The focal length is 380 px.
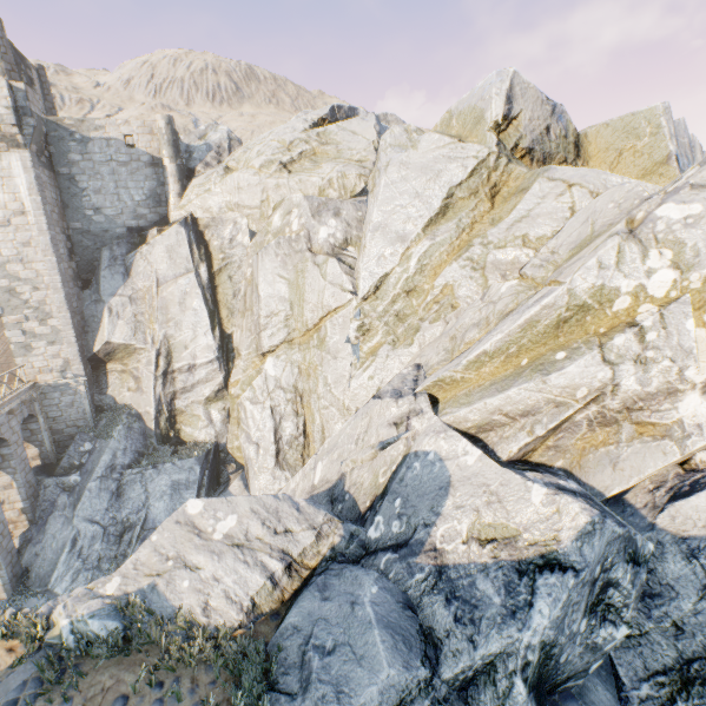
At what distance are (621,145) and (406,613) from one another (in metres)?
19.2

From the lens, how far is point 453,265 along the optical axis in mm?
13434

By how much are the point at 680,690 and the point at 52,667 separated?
888 cm

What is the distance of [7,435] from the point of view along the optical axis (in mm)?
18172

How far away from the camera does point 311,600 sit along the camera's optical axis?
630cm

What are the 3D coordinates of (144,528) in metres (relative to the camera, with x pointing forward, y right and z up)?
(18.03, -9.91, -8.35)

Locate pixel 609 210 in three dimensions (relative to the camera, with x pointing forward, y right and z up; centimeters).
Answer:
(912, 626, 347)

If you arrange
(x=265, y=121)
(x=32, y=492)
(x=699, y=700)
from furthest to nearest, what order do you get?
(x=265, y=121) > (x=32, y=492) > (x=699, y=700)

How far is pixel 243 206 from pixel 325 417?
46.5 feet

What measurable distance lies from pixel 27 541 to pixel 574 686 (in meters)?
24.3

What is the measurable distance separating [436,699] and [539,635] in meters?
1.52

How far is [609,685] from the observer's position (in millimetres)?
5319

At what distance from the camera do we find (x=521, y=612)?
184 inches

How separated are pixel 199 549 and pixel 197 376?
1473 cm

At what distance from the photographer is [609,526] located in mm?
5012

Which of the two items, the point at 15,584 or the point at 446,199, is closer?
the point at 446,199

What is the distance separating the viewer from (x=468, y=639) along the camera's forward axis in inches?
193

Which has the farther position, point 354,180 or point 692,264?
point 354,180

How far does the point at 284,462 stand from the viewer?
15.9 m

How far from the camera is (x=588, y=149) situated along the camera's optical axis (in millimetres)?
16711

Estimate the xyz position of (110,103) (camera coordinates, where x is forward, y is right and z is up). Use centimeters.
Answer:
(6721, -4320, 4452)

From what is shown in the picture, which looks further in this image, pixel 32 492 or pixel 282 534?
pixel 32 492

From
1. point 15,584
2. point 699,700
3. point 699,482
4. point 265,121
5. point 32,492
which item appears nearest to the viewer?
point 699,700
